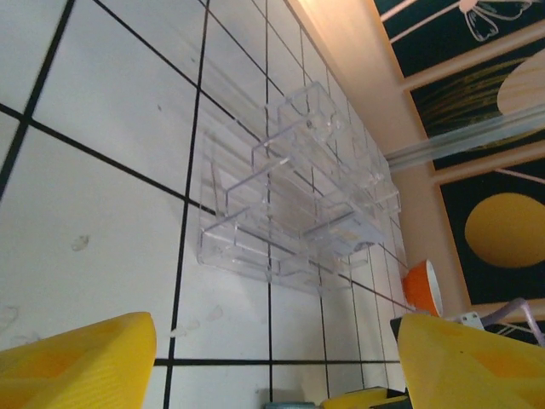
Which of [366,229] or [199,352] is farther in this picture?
[366,229]

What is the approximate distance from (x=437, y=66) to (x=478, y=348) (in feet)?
2.450

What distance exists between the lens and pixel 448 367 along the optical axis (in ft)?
0.230

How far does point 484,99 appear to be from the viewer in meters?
0.772

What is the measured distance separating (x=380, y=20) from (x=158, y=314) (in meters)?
0.609

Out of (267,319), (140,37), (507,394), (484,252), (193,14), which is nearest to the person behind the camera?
(507,394)

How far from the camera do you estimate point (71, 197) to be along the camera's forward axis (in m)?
0.161

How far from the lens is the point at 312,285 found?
35.0 centimetres

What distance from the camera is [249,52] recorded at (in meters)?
0.363

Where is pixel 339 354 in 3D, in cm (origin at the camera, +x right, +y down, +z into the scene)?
(7.4, 16.1, 36.4)

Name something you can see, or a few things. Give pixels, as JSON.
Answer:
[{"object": "clear tray", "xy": [289, 205]}]

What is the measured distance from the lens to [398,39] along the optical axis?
24.42 inches

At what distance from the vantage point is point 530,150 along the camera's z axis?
79.9 centimetres

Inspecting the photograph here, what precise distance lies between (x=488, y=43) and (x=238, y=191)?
64.3cm

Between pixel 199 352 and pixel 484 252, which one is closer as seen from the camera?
pixel 199 352

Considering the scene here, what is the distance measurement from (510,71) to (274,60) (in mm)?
583

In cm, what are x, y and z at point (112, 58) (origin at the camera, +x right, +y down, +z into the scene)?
(-9.6, -9.0, 20.3)

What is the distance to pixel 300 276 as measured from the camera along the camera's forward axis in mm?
332
